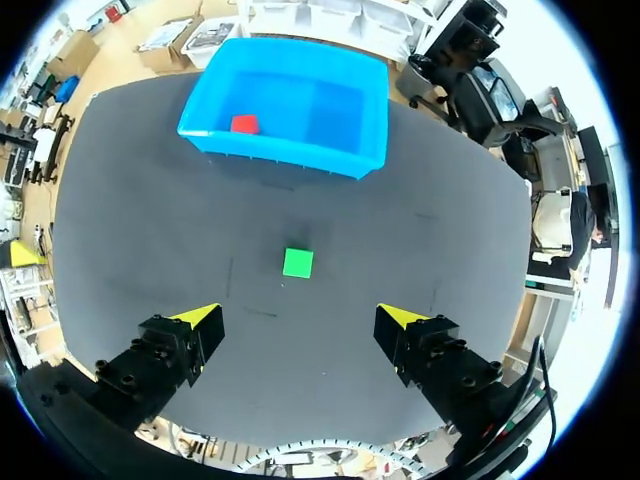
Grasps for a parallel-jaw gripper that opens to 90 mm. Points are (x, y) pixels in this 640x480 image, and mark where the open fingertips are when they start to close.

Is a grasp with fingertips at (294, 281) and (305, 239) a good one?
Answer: Yes

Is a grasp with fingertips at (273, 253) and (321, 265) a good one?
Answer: Yes

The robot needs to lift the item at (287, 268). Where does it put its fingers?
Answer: [[275, 258], [318, 263]]

